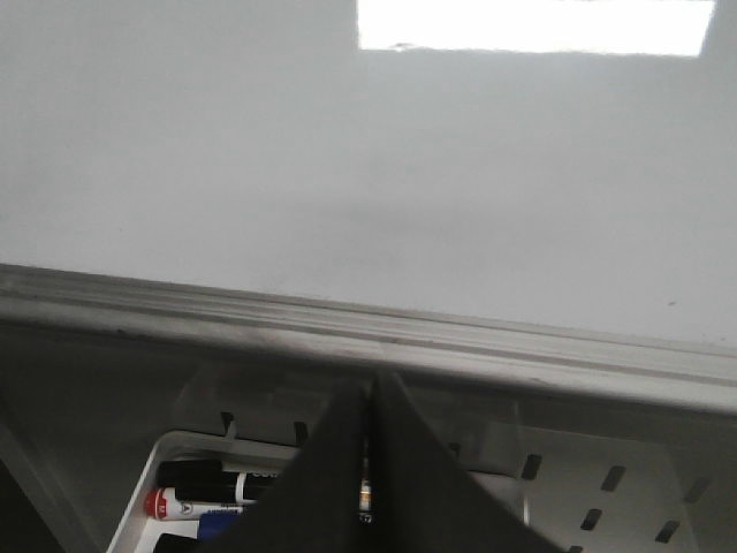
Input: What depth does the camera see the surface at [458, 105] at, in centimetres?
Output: 19.2
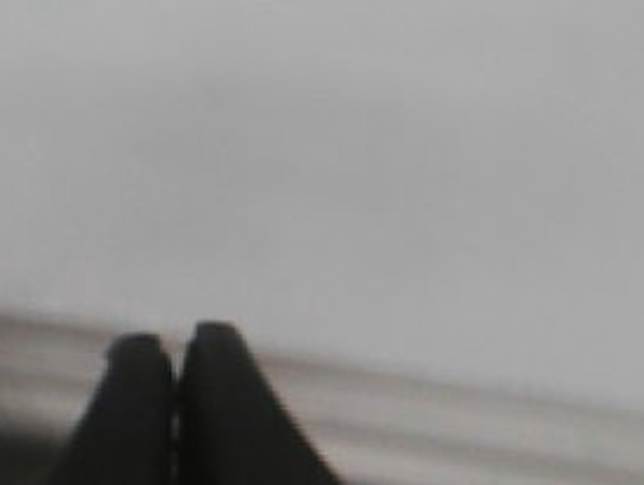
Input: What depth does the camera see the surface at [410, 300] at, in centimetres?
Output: 20.3
